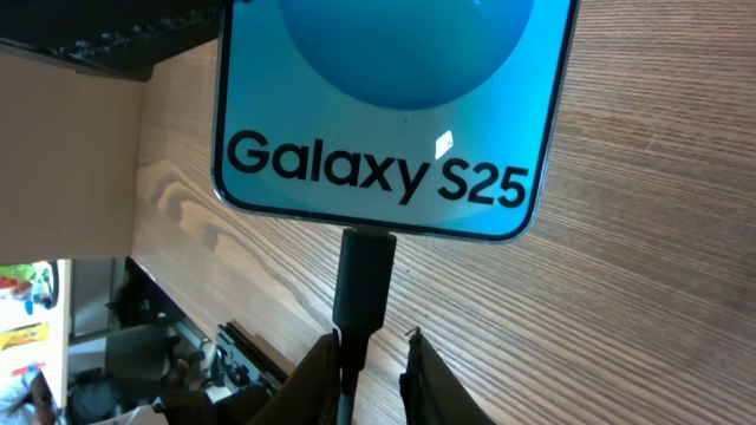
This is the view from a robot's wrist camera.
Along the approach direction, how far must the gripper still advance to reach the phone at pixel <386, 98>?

9 millimeters

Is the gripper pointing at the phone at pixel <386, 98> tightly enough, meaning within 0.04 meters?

nope

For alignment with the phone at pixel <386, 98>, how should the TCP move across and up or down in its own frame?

right 3 millimeters, up 60 millimeters

